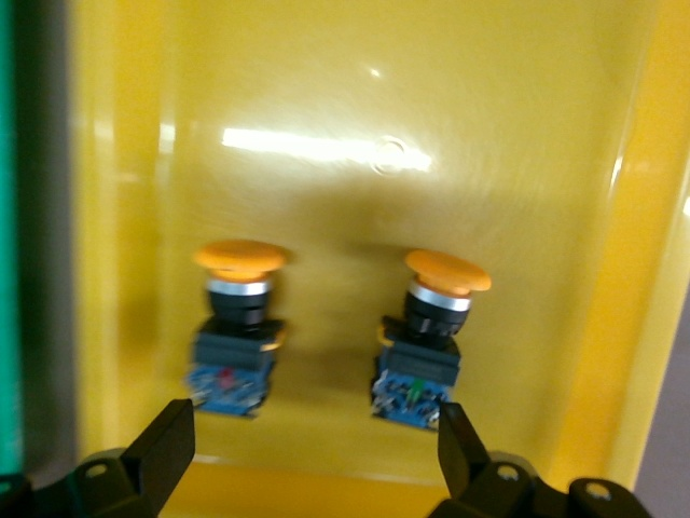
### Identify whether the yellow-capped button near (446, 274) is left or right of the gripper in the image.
Right

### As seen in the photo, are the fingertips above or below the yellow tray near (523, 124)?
Below

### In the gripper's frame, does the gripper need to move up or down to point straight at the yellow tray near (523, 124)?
Up

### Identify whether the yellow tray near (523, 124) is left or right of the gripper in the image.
Right

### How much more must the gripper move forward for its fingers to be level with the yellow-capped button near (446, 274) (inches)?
About 0.9 inches

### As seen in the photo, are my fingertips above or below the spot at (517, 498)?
Above

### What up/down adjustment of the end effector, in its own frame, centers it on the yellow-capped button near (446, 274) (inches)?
Up: 2.0 inches

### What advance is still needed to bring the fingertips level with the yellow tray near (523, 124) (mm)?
About 44 millimeters

